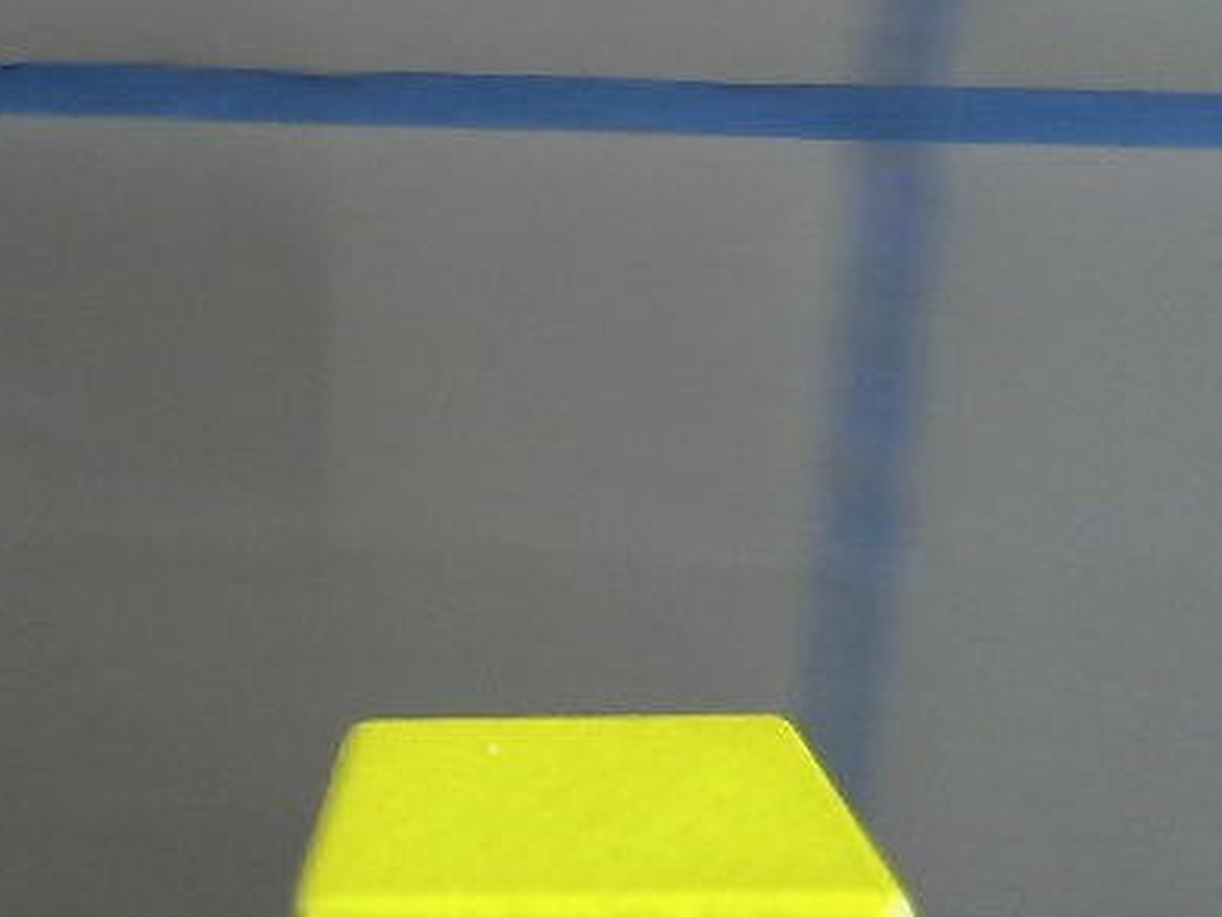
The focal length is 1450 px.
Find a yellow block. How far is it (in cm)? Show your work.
Pixel: (509, 853)
Edges: (310, 854), (877, 854)
Span in the image = 877 − 310 = 567 px
True span ≈ 4.8 cm
Distance = focal length × true span / span in the image = 1450 × 4.8 / 567 = 12.3 cm
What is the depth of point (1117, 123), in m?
0.25
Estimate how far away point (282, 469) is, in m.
0.26
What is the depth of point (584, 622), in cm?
25.6
